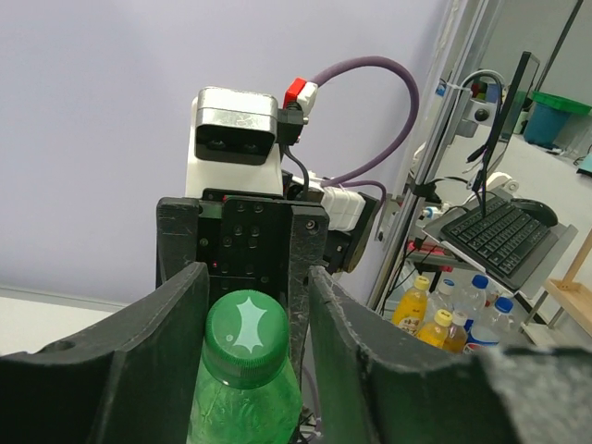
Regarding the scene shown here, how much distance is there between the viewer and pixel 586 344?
2.059m

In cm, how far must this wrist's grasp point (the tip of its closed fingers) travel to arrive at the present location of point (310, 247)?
8.7

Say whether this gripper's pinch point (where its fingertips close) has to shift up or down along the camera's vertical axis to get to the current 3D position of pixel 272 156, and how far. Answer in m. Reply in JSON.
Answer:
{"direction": "up", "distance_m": 0.058}

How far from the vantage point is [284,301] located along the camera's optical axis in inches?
9.14

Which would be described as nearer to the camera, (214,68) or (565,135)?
(214,68)

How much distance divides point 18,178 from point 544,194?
9.749ft

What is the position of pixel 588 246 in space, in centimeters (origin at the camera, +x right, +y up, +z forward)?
(163.5, -13.8, 232.0)

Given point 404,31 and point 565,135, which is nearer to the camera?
point 404,31

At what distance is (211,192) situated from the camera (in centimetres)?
23.6

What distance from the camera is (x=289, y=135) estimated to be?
23.2cm

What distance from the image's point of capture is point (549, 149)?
118.16 inches

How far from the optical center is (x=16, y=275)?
0.901 meters

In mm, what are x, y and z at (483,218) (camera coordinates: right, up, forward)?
(349, 6, 769)

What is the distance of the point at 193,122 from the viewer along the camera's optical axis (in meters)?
0.212

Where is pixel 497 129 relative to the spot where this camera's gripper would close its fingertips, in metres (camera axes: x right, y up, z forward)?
(0.311, 0.155, 0.460)

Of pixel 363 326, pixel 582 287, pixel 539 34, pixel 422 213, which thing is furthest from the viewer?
pixel 539 34

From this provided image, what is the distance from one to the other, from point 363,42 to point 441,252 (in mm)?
985

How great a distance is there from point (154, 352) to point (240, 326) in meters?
0.055

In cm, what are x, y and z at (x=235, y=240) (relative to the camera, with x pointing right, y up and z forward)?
(-3.6, -1.1, 23.7)

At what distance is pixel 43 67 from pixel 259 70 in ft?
1.302

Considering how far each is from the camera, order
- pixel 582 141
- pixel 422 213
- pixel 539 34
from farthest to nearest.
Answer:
pixel 539 34 > pixel 582 141 > pixel 422 213

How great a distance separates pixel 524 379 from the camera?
0.033 m

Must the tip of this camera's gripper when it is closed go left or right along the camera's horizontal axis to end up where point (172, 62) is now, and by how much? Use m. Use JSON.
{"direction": "left", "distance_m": 0.213}

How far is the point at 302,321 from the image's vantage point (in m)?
0.225

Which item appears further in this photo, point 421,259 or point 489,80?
point 421,259

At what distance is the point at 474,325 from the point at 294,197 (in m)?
0.675

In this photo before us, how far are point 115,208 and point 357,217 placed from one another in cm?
55.2
